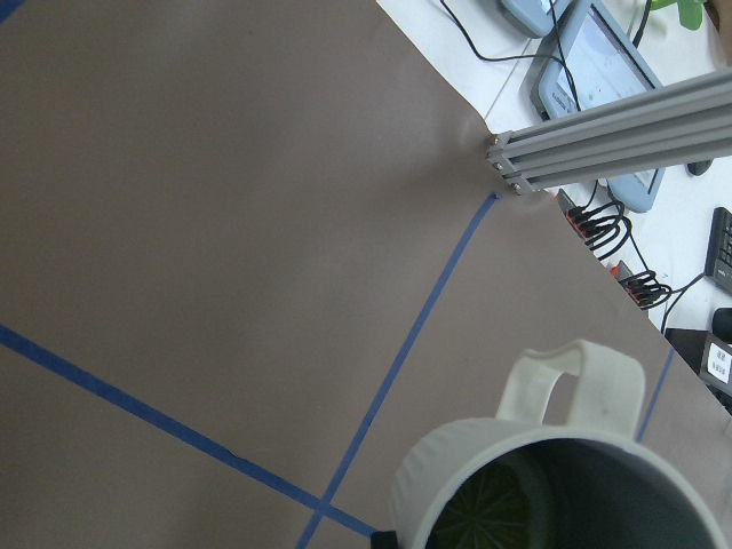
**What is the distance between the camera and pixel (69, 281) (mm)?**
354 mm or so.

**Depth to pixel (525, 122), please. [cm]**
Somewhere near 74.5 cm.

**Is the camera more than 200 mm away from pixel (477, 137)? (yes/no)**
Yes.

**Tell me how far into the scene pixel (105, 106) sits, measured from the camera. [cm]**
36.6 cm from the camera.

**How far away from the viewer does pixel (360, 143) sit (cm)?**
47.6 cm, roughly.

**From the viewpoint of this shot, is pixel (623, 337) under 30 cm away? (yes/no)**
No.

